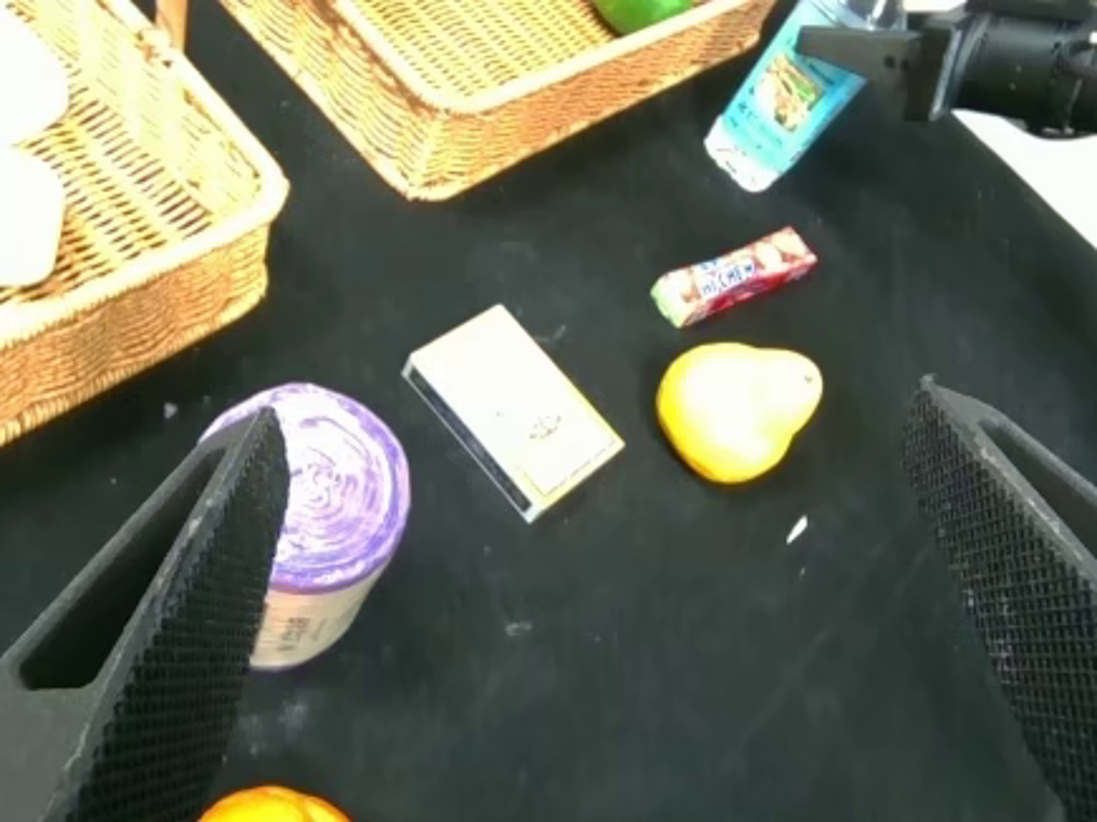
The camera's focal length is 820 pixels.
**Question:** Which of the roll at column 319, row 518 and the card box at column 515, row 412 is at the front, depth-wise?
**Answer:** roll

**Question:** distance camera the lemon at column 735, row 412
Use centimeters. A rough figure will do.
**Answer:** 40

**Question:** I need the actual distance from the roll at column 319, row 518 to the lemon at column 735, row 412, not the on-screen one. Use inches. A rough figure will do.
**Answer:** 9

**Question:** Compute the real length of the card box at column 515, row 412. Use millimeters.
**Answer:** 96

